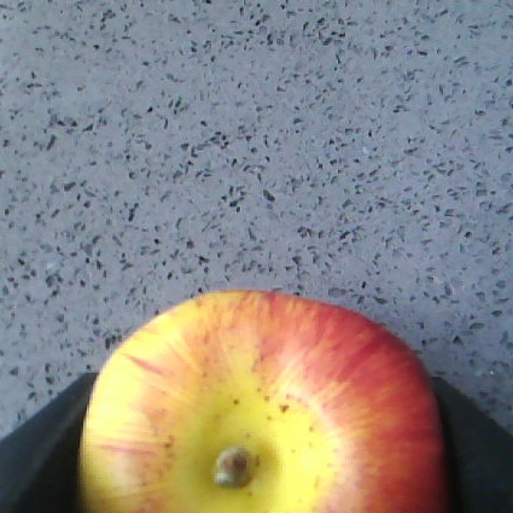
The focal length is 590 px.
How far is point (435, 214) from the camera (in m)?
0.173
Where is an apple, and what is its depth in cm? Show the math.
Location: (267, 447)
Edges: (82, 435), (441, 435)
Size in the image = 441 − 82 = 359 px
Actual size ≈ 6.0 cm
Depth = focal length × actual size ÷ size in the image = 590 × 6.0 ÷ 359 = 9.9 cm
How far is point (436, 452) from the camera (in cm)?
9.9
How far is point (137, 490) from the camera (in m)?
0.095
